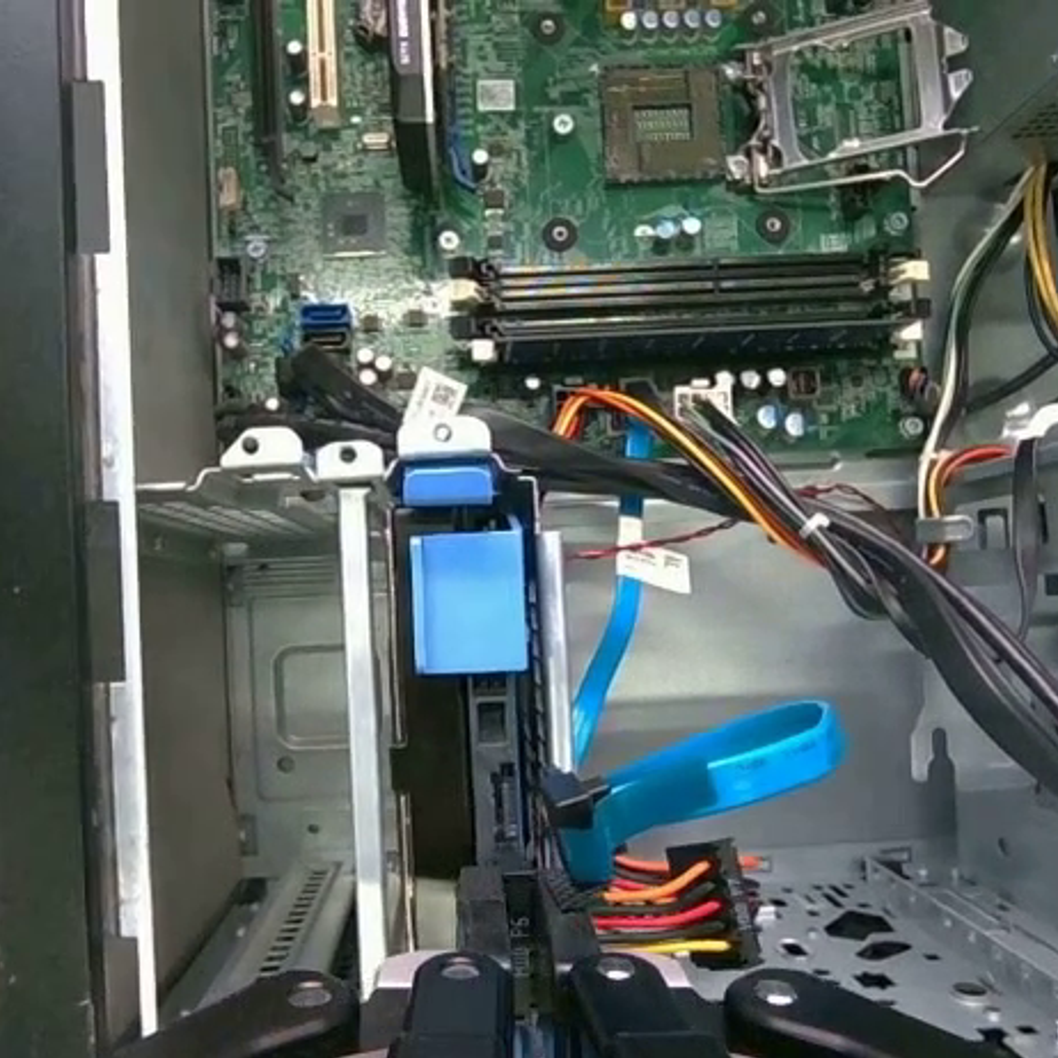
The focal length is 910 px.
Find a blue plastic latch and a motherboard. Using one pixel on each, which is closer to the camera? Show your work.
Blue plastic latch: pixel (472, 628), depth ≈ 16.8 cm
Motherboard: pixel (502, 195), depth ≈ 31.5 cm
Depths: 16.8 < 31.5
Closer: blue plastic latch
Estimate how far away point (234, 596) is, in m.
0.323
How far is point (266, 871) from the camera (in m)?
0.320
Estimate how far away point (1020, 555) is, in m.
0.246
